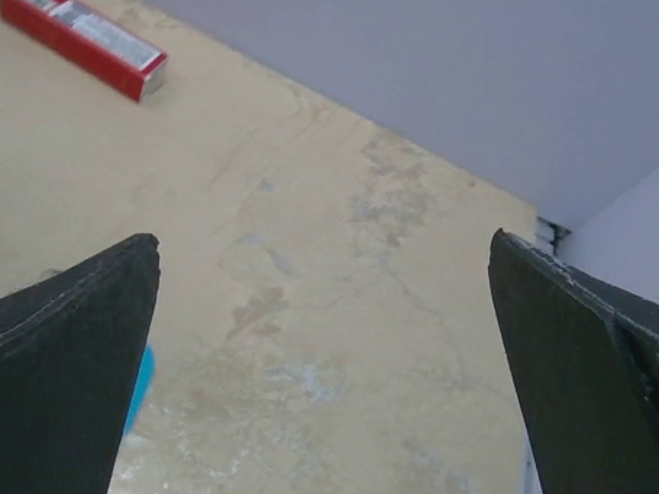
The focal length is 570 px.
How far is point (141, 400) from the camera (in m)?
0.455
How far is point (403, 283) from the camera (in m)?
0.618
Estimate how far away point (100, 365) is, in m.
0.111
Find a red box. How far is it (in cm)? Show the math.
Position in the image: (34, 6)
Edges: (67, 58), (95, 12)
Apparent size = sqrt((95 - 67)^2 + (58 - 12)^2) = 54 px
Real size ≈ 5.9 cm
Depth = focal length * real size / apparent size = 570 * 5.9 / 54 = 62.3 cm
